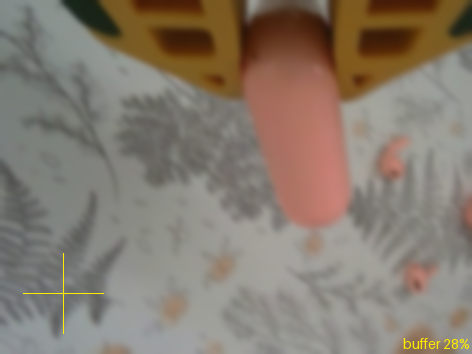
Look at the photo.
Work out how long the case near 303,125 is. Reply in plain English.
That's around 5.4 cm.
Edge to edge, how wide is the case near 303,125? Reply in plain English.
Something like 2.0 cm.
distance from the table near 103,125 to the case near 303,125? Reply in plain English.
13.3 cm
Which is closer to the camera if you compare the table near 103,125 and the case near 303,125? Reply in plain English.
That would be the case.
